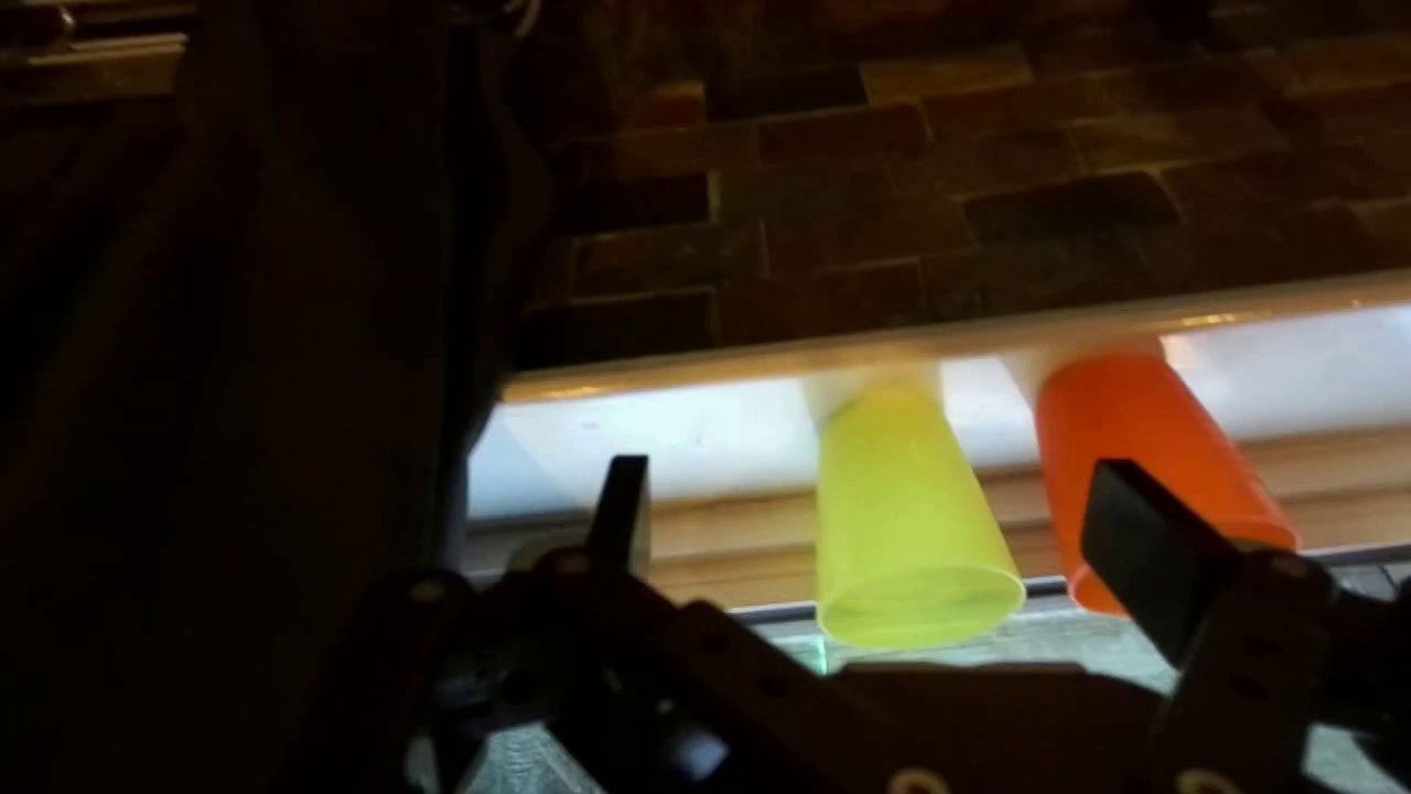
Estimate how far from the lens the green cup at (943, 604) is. 322 mm
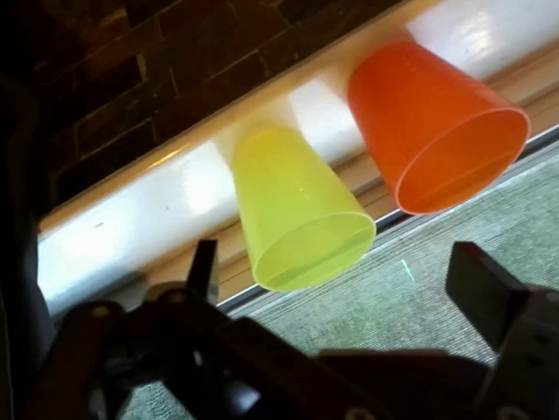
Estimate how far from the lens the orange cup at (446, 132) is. 206 mm
